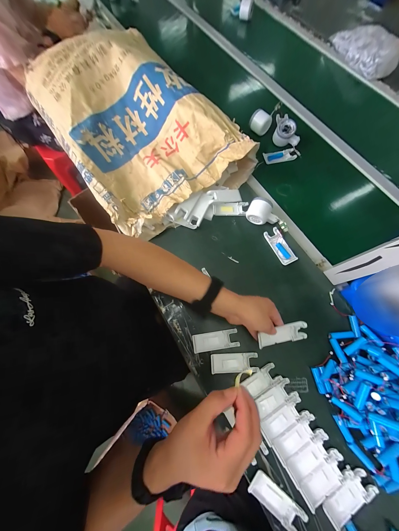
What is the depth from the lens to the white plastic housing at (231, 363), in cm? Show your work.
Opposite edges: (210, 359), (257, 357)
Actual span across the line of sight: about 10.6 cm
Span in pixels = sqrt((257 - 210)^2 + (359 - 357)^2) = 47 px
Focal length: about 180 px
Distance = focal length * actual span / span in pixels = 180 * 10.6 / 47 = 40.6 cm
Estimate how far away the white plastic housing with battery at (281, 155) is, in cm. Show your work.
Opposite edges: (264, 159), (298, 153)
Actual span across the line of sight: about 11.8 cm
Span in pixels = sqrt((298 - 264)^2 + (159 - 153)^2) = 35 px
Distance = focal length * actual span / span in pixels = 180 * 11.8 / 35 = 60.7 cm
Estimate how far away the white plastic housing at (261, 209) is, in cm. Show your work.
Opposite edges: (246, 218), (278, 218)
Actual span across the line of sight: about 8.8 cm
Span in pixels = 278 - 246 = 32 px
Distance = focal length * actual span / span in pixels = 180 * 8.8 / 32 = 49.5 cm
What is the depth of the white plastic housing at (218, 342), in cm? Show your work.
Opposite edges: (193, 349), (239, 342)
Actual span across the line of sight: about 10.7 cm
Span in pixels = sqrt((239 - 193)^2 + (349 - 342)^2) = 47 px
Distance = focal length * actual span / span in pixels = 180 * 10.7 / 47 = 41.0 cm
